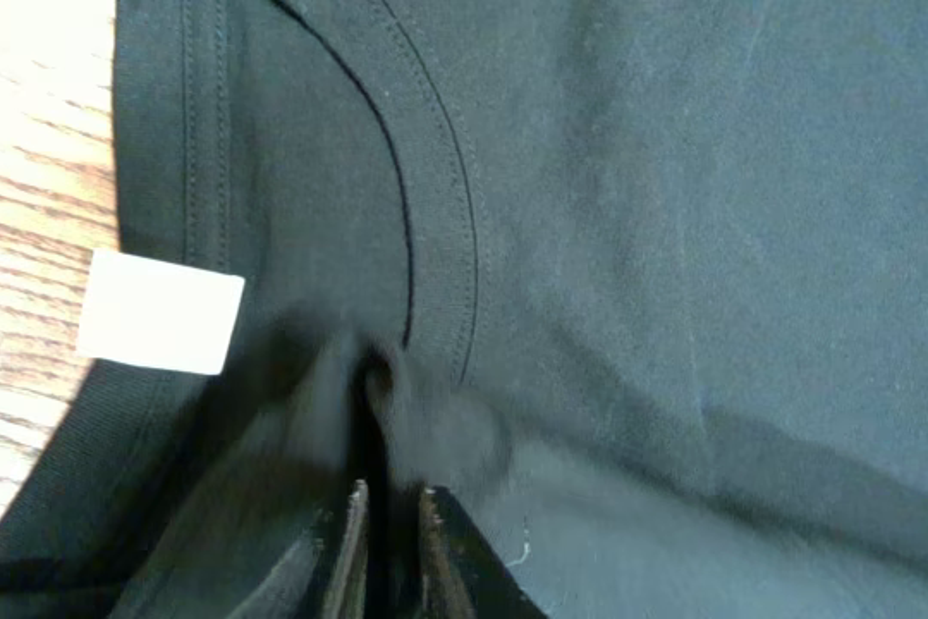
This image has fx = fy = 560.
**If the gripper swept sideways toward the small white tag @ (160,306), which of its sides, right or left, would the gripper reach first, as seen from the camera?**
Right

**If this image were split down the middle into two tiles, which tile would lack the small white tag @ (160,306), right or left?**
Right

